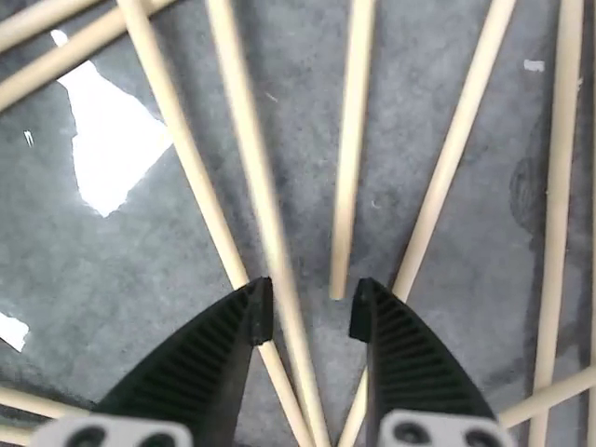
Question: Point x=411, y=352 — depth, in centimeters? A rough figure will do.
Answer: I'd say 10 cm.

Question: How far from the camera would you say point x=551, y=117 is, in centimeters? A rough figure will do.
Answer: Approximately 13 cm.

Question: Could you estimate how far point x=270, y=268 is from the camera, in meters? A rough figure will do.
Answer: Estimated at 0.14 m.

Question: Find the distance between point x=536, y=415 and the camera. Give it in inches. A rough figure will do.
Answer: Maybe 6 in.

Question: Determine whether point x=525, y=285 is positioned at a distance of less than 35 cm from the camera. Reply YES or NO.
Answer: YES

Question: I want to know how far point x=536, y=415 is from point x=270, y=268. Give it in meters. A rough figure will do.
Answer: They're about 0.12 m apart.

